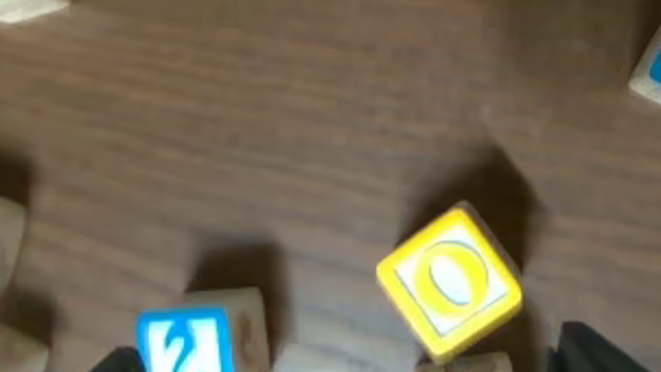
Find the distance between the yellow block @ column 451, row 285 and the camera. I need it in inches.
7.5 in.
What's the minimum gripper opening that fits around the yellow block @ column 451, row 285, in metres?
0.031 m.
